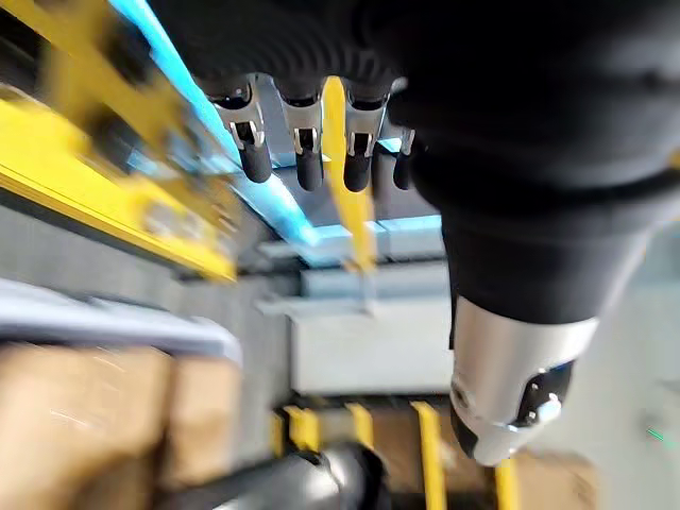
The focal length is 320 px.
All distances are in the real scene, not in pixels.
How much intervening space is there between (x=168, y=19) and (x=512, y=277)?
0.304 feet

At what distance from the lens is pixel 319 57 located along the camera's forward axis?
68mm

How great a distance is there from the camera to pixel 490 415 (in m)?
0.115

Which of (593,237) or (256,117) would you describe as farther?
(256,117)

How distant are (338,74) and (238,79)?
0.030m

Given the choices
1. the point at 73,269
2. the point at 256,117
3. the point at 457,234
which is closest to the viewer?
the point at 457,234

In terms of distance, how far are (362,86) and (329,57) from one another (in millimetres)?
30

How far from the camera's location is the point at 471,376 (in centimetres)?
10.7

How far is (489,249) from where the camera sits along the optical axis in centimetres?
6.8

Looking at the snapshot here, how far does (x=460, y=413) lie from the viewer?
0.414 ft

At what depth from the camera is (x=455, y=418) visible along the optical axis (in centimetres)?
13.4

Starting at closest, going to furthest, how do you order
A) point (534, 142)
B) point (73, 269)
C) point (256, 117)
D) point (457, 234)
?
point (534, 142) < point (457, 234) < point (256, 117) < point (73, 269)

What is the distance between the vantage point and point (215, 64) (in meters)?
0.077

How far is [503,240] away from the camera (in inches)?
2.50

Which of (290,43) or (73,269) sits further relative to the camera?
(73,269)

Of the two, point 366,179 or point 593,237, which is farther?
point 366,179

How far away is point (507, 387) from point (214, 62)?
120 mm

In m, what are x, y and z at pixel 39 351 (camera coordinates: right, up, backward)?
(-0.173, -0.049, -0.178)

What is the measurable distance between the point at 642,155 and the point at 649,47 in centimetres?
1.6

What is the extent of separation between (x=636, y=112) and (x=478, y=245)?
0.106 feet

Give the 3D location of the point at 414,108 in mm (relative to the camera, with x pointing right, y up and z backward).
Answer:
(13, 30, -62)

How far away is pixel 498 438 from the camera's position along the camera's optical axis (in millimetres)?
124

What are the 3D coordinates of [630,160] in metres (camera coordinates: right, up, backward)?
(0.044, 0.016, -0.050)
